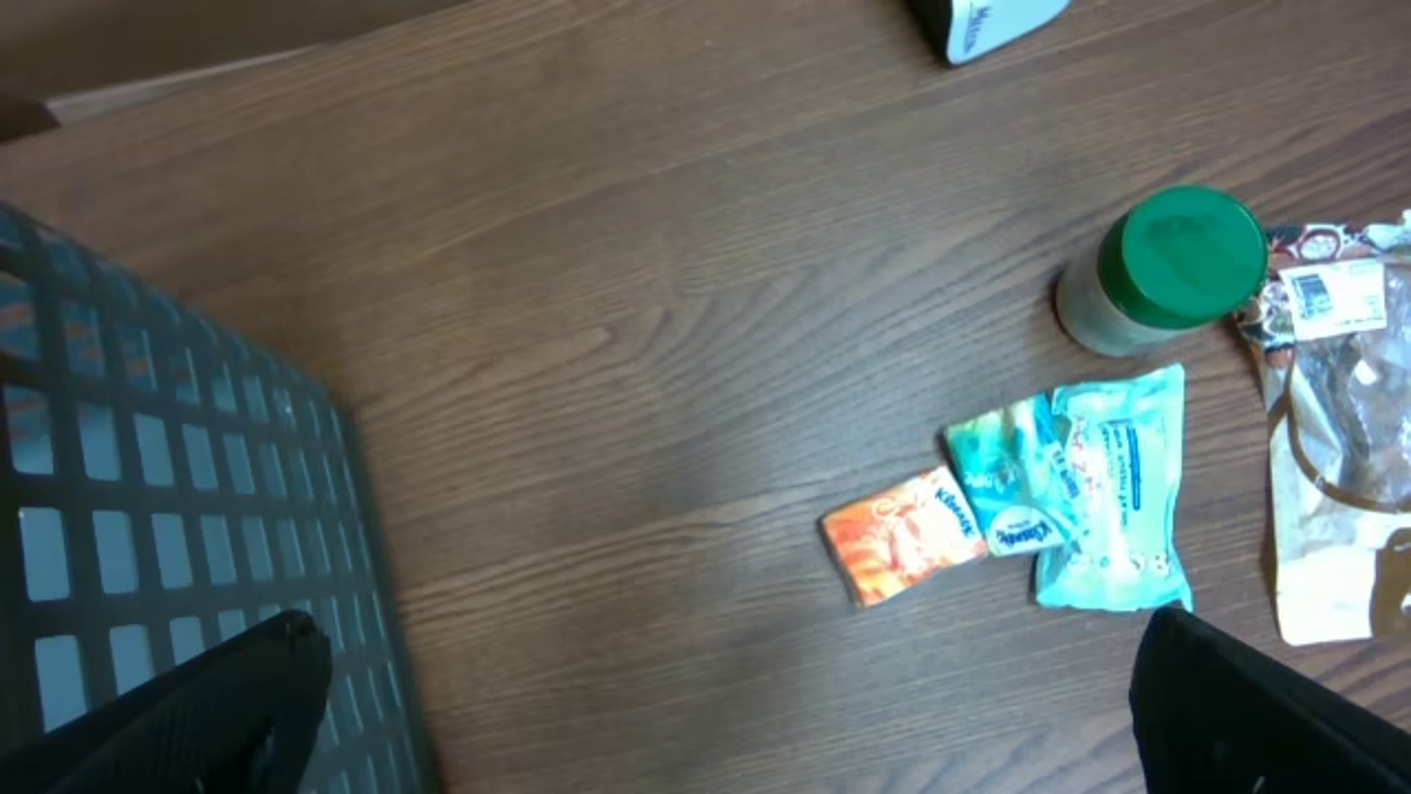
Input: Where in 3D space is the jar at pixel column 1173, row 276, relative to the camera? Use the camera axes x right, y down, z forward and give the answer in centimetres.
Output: [21.8, -5.7, 33.1]
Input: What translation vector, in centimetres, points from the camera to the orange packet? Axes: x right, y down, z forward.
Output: [10.3, 7.0, 37.4]
